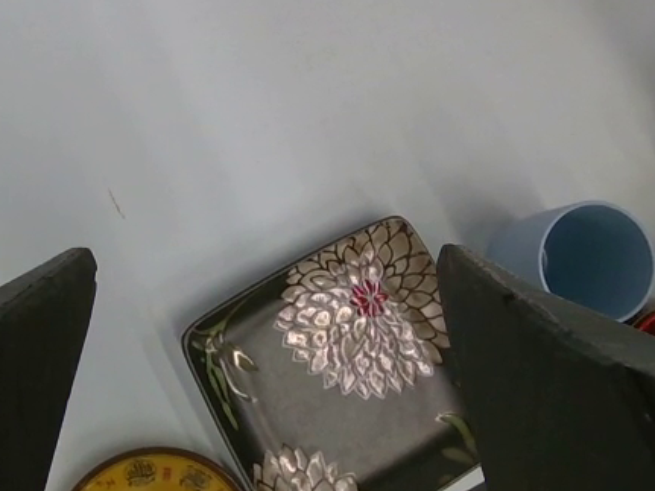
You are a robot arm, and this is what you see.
Along the approach axis only, how far from the fingertips to the light-blue cup?
Options: 14.5 cm | 26.1 cm
14.5 cm

Which way should the end effector shift to line up with the light-blue cup, left or right?
Options: left | right
right

How far away from the fingertips is the black square floral plate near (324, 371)?
Options: 31.7 cm | 60.3 cm
31.7 cm

